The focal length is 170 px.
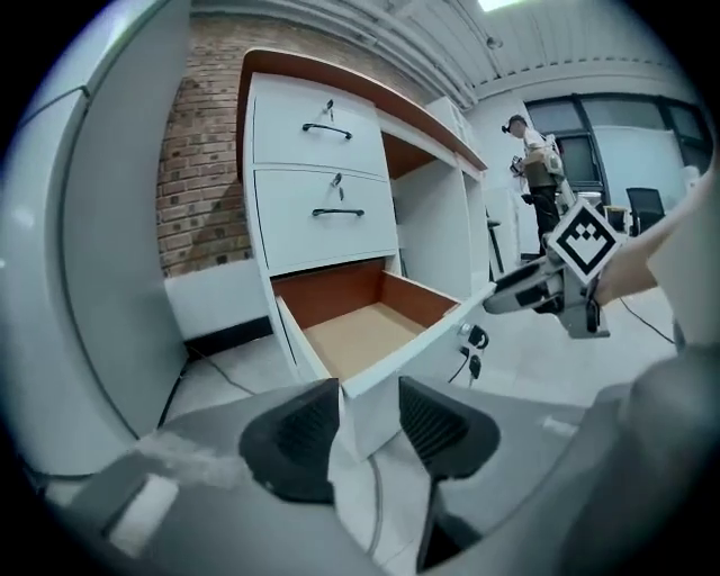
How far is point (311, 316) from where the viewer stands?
1.191ft

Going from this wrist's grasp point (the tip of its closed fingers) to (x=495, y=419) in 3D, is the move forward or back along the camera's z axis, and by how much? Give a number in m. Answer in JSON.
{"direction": "back", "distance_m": 0.062}

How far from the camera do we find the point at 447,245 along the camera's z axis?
78.8 cm

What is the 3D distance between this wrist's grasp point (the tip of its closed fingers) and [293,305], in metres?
0.263

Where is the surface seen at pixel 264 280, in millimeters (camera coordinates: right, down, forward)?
(-163, -17, 253)

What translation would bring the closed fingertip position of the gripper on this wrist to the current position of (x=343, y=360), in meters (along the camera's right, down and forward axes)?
(-0.047, 0.075, 0.190)

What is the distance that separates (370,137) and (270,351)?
29.79 inches

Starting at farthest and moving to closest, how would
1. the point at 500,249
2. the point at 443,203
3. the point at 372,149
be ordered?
the point at 500,249 > the point at 443,203 > the point at 372,149

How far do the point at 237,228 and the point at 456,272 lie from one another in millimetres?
1036

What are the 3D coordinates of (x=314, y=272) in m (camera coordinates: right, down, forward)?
(-0.101, -0.037, 0.330)

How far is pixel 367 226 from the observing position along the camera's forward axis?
36.1cm

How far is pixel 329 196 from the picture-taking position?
30.1 centimetres

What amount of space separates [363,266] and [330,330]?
0.552 ft

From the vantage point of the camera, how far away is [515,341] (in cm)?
44.9

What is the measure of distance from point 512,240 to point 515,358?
4.234 ft

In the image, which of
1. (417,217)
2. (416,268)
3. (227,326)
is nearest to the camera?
(227,326)

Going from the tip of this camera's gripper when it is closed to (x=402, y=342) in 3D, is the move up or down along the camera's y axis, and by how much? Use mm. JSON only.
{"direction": "down", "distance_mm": 57}

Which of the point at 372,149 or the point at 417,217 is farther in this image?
the point at 417,217

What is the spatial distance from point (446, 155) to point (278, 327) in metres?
0.872

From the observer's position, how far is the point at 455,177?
2.118 feet

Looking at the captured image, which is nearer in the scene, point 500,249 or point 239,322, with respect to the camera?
point 239,322

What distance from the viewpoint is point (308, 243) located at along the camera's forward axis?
29.1cm

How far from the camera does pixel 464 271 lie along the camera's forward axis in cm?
75.5

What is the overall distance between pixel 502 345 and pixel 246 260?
3.328 feet

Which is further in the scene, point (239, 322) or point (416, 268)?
point (416, 268)

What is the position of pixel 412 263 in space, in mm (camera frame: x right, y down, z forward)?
(288, -167, 1001)

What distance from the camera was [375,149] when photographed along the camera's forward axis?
34.9 centimetres
